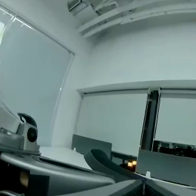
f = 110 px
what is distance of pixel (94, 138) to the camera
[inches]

62.5

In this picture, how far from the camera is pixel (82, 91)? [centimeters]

208.1

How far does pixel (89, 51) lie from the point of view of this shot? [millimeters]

2308

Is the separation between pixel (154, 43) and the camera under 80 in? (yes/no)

Yes.

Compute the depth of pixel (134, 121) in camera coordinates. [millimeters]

1235

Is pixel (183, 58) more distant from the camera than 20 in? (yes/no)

Yes.

